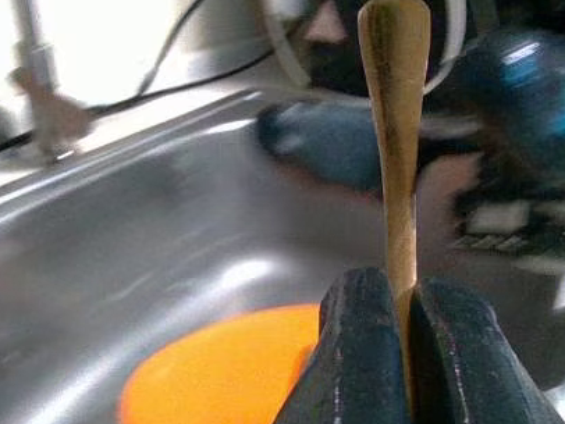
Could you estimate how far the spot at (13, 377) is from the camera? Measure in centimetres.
In this image, the depth of the spot at (13, 377) is roughly 43.0 cm.

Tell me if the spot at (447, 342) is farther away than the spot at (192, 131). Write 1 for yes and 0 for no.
0

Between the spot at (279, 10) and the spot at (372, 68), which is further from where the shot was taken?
Out of the spot at (372, 68) and the spot at (279, 10), the one further from the camera is the spot at (279, 10).

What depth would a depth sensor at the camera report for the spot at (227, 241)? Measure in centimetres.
Seen from the camera, the spot at (227, 241) lies at a depth of 62.9 cm.

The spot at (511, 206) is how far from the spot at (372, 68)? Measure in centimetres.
The vector from the spot at (372, 68) to the spot at (511, 206) has a length of 9.7 cm.

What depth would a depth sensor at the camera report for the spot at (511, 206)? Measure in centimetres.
In this image, the depth of the spot at (511, 206) is roughly 19.1 cm.

